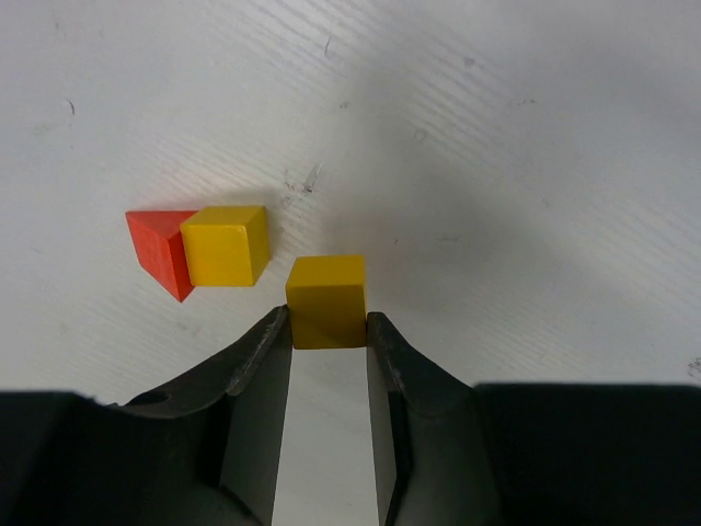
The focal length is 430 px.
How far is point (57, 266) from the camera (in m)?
0.191
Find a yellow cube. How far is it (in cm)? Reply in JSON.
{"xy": [325, 299], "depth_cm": 14.2}
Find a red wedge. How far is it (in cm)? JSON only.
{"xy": [159, 250], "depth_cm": 15.8}
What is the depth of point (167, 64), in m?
0.153
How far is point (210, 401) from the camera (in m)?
0.070
